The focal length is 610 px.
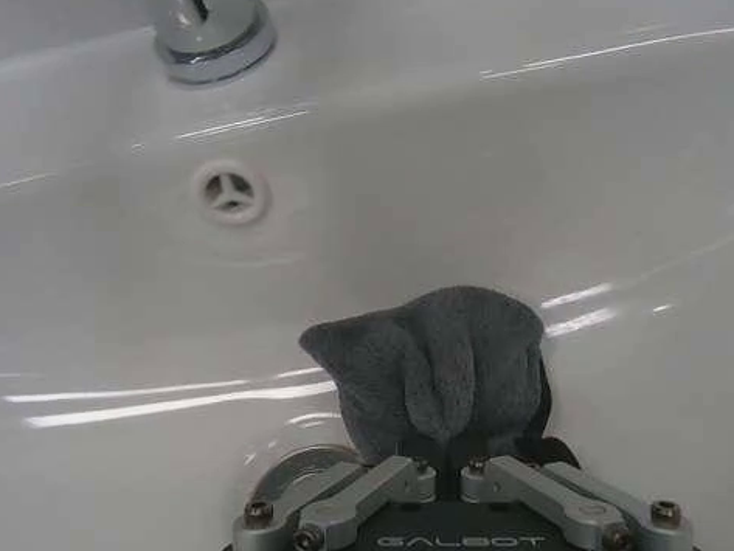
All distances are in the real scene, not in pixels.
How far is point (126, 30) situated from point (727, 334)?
0.286 metres

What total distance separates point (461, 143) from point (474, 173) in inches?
0.49

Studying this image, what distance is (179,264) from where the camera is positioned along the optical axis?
0.254m

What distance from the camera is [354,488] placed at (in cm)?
14.1

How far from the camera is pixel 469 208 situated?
23.8 centimetres

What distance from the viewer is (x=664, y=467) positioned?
0.213 m

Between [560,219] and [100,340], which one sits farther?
[100,340]

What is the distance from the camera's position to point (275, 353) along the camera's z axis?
27.1cm

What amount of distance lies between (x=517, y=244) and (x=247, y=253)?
10.9 cm

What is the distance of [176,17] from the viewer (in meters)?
0.239

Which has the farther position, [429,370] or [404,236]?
[404,236]

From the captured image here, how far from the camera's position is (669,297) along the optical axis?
9.09 inches

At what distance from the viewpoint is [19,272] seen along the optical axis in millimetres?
255

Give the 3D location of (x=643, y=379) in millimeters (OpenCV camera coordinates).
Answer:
(107, 40, 227)

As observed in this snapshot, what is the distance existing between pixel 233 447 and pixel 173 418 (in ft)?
0.105

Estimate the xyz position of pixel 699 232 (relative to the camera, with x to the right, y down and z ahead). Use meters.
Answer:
(0.128, -0.017, 0.227)

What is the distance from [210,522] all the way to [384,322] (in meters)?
0.123

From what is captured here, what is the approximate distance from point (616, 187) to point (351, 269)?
0.360 feet

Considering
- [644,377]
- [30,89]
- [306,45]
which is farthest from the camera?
[30,89]

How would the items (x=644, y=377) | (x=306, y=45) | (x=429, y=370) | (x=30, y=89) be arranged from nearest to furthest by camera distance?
1. (x=429, y=370)
2. (x=644, y=377)
3. (x=306, y=45)
4. (x=30, y=89)

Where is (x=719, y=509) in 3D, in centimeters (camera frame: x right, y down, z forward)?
(12.6, 8.4, 20.4)

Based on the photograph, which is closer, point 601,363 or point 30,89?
point 601,363

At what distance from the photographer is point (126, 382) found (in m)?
0.280
